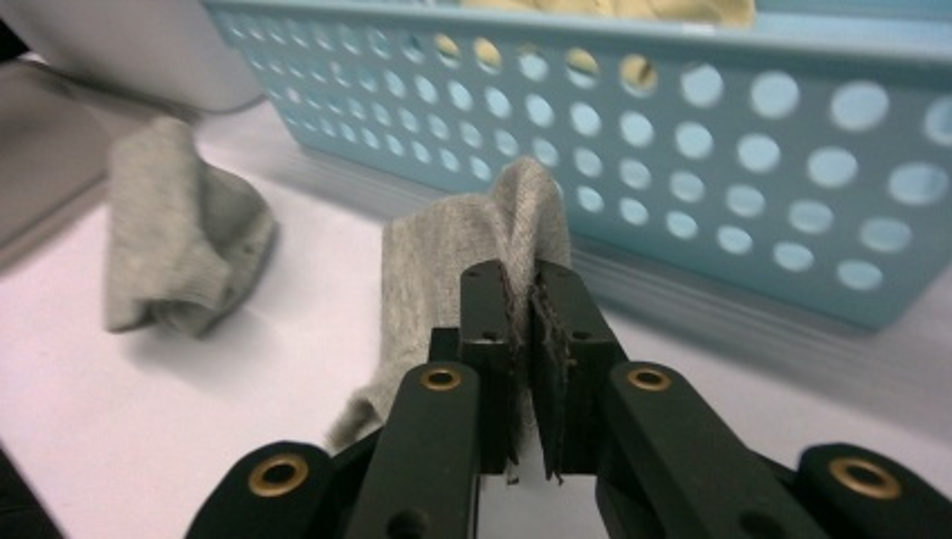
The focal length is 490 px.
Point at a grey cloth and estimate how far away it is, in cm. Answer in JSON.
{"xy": [194, 221], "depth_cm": 17.5}
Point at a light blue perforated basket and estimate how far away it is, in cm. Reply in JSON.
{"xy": [748, 162], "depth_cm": 11.8}
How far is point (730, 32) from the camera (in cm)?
9.9
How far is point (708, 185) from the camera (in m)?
0.129
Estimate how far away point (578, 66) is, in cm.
12.5
